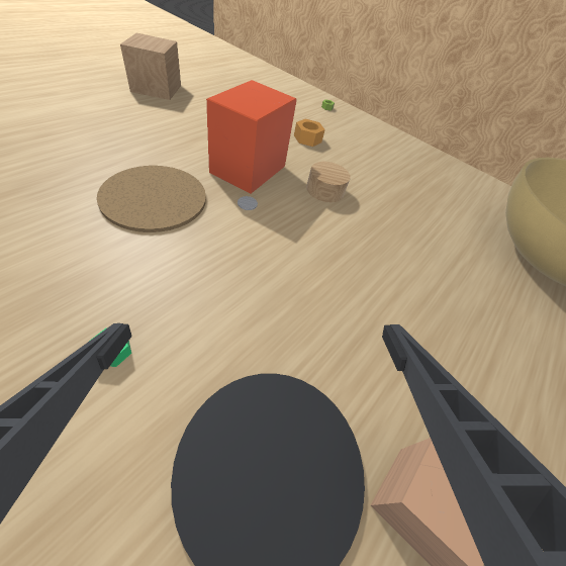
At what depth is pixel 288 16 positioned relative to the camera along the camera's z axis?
757 mm

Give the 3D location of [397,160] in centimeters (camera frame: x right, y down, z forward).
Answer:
(14.9, -15.9, 39.2)

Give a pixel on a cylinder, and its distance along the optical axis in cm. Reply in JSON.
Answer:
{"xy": [327, 181], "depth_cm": 29.8}

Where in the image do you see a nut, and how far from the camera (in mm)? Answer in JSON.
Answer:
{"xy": [308, 134], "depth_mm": 368}

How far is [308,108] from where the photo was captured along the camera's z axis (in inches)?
17.59

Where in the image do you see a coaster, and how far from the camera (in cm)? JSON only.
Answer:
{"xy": [268, 477], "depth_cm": 15.4}

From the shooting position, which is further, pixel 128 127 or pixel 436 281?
pixel 128 127

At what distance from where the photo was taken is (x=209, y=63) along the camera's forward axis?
1.623ft

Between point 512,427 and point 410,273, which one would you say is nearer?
point 512,427

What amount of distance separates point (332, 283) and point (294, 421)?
0.370ft

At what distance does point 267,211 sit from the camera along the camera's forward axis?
0.945 feet

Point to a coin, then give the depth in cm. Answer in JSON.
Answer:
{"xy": [247, 203], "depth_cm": 28.8}

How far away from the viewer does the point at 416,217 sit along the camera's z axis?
0.32 meters

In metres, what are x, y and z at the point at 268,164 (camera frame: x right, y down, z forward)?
(-0.015, -0.118, 0.301)

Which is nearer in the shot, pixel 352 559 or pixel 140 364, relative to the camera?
pixel 352 559

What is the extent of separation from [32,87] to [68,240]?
0.27 metres

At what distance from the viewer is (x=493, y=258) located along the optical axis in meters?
0.30

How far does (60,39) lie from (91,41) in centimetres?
4.2

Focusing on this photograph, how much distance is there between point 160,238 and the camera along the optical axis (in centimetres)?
24.7

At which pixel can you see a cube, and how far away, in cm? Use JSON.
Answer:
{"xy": [152, 66], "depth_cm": 36.6}

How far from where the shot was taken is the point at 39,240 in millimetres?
227

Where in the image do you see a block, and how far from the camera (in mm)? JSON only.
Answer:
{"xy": [426, 508], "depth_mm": 129}

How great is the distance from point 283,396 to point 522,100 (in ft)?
2.32
